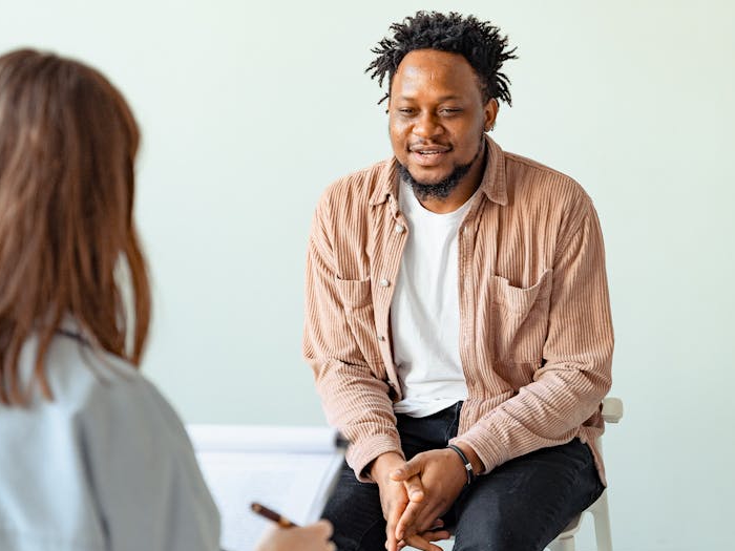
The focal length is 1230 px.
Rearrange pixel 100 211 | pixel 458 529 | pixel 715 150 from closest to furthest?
pixel 100 211
pixel 458 529
pixel 715 150

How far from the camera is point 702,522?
10.0 feet

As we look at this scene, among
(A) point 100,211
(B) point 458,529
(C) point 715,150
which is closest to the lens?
(A) point 100,211

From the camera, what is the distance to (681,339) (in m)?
2.99

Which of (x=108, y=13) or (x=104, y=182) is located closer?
(x=104, y=182)

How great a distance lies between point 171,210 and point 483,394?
3.90 ft

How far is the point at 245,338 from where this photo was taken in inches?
124

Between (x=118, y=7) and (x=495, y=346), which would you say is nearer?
(x=495, y=346)

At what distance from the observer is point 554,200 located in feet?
7.36

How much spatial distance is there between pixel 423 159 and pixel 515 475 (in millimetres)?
586

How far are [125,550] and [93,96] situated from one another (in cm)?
41

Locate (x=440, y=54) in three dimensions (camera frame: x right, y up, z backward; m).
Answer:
(0.13, 0.40, -2.23)

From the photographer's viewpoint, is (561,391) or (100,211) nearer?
(100,211)

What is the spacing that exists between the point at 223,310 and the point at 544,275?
1153 mm

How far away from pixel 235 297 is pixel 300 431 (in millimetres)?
1673

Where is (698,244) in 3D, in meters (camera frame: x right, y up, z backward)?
(0.80, 0.08, -2.94)

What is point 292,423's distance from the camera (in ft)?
10.4

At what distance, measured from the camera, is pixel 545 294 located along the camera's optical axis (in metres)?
2.24

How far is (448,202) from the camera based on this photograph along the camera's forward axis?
90.3 inches

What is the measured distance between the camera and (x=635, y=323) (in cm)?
300

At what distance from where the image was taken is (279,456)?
1493mm

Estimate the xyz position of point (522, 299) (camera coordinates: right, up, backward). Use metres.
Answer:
(0.28, -0.04, -2.20)

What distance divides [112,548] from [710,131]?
2.17 metres
